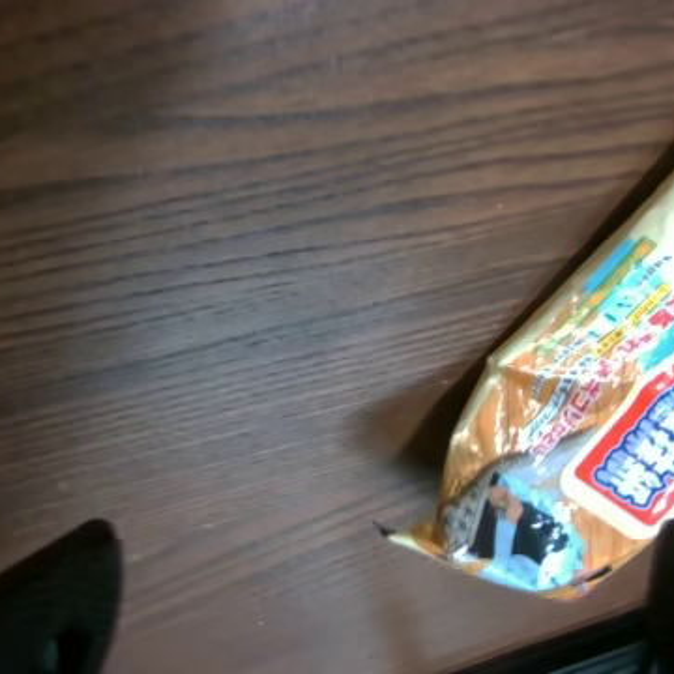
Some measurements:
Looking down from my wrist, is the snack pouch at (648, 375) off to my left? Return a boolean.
false
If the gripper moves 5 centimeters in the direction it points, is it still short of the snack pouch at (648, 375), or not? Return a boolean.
true
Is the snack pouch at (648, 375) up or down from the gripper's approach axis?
down
